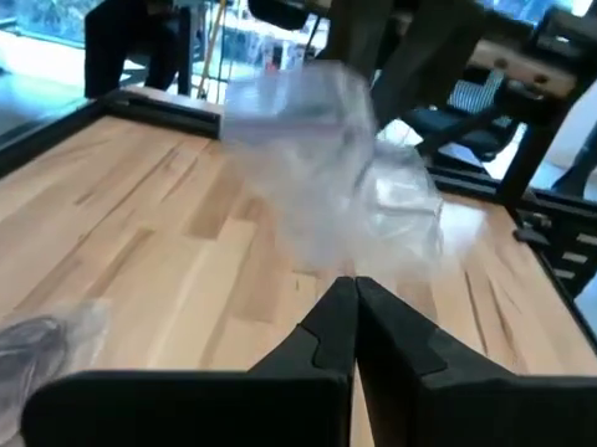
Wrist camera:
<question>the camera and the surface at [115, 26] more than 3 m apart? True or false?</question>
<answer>False.</answer>
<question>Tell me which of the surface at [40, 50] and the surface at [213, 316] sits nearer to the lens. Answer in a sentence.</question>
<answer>When the surface at [40, 50] and the surface at [213, 316] are compared by distance to the camera, the closer is the surface at [213, 316].</answer>
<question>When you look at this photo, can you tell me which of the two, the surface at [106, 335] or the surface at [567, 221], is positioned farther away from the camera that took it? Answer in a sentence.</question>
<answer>Out of the surface at [106, 335] and the surface at [567, 221], the one further from the camera is the surface at [567, 221].</answer>
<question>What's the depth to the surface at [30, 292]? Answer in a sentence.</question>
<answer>The camera is separated from the surface at [30, 292] by 0.38 m.</answer>
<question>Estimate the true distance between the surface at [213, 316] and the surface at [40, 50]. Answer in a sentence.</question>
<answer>The surface at [213, 316] and the surface at [40, 50] sit about 4.05 m from each other.</answer>
